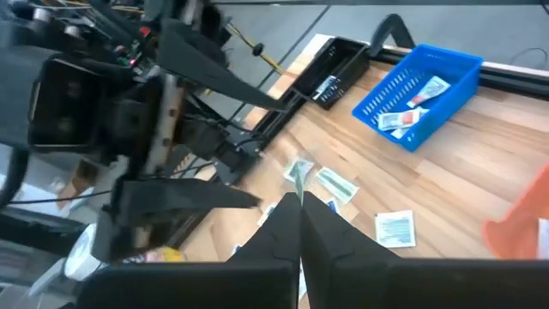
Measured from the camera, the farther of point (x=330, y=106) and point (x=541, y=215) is point (x=330, y=106).
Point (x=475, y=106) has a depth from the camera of 385mm.
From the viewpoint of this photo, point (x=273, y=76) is 2688mm away.
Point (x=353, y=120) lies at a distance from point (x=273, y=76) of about 2276mm.
